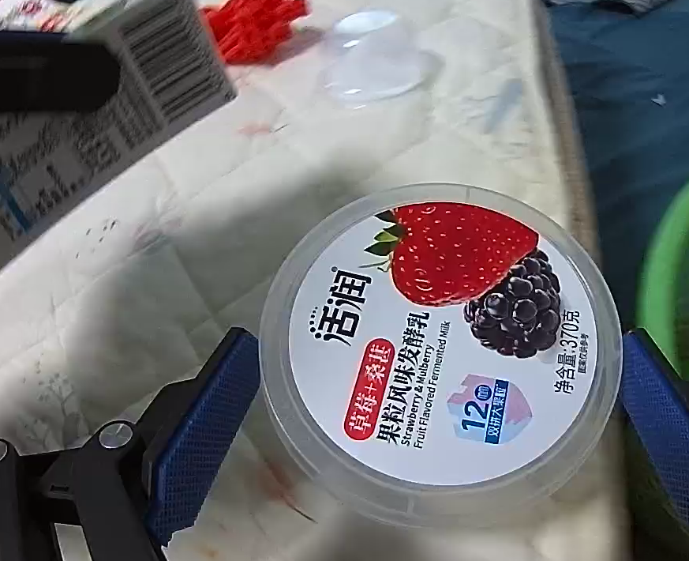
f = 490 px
[INFO] camera range gap the spot at pixel 477,94 over the spot at pixel 250,554: 9 centimeters
[INFO] the spot at pixel 181,247 or the spot at pixel 409,388 in front: the spot at pixel 409,388
[INFO] extra camera distance the spot at pixel 274,96 compared to the spot at pixel 454,378: 17 centimeters
[INFO] the spot at pixel 220,517 camera range: 15 centimeters
[INFO] dist the spot at pixel 454,378 to the spot at pixel 477,94: 18 centimeters
